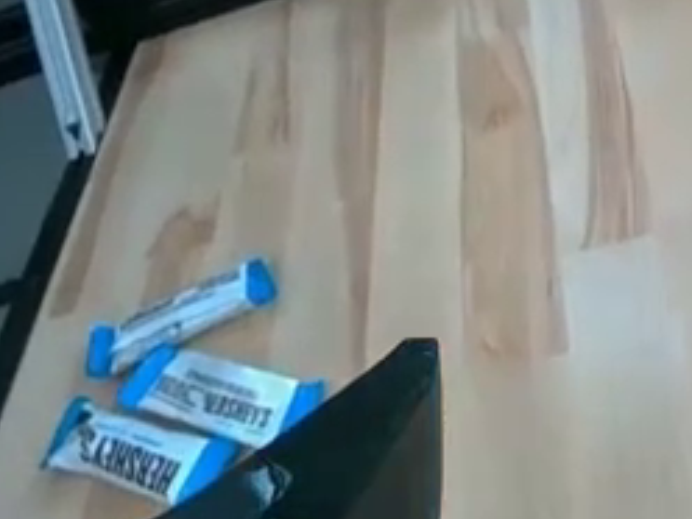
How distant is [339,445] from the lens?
79mm

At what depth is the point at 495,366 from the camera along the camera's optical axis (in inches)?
13.94

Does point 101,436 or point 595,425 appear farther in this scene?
point 101,436

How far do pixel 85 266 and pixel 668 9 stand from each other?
13.08 inches

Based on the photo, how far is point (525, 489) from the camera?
0.316 metres

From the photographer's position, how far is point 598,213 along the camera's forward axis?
1.240 feet

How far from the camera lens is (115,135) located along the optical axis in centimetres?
58.9

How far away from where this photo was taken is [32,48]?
0.674 meters

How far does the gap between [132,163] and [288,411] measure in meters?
0.238

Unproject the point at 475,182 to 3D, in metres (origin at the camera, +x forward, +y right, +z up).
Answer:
(0.424, 0.062, 0.036)

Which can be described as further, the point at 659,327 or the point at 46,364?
the point at 46,364

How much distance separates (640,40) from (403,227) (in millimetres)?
153

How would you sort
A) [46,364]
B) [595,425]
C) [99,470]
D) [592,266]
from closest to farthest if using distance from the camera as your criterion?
1. [595,425]
2. [592,266]
3. [99,470]
4. [46,364]

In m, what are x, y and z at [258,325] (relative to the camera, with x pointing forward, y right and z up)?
(0.429, -0.037, -0.029)

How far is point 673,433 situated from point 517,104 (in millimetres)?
202

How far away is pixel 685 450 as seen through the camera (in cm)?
29.6

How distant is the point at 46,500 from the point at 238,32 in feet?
1.045

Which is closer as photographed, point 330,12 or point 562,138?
point 562,138

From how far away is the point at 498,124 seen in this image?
443 millimetres

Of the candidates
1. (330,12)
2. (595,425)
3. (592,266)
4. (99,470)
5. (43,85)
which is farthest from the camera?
(43,85)

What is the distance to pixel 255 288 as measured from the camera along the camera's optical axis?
0.429 m

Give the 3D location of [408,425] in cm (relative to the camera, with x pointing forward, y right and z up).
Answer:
(8.3, 0.6, -1.5)

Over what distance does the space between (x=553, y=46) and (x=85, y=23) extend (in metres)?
0.333
